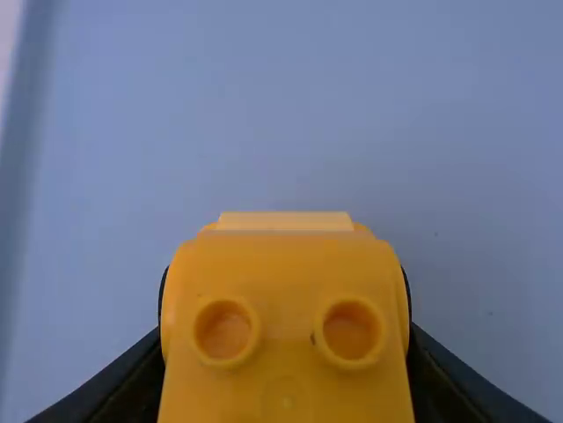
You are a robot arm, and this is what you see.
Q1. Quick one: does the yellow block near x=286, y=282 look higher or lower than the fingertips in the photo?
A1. Higher.

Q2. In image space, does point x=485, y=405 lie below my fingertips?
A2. Yes.

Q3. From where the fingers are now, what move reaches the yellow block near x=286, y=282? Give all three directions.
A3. Right by 0 millimeters; up by 31 millimeters; back by 14 millimeters.

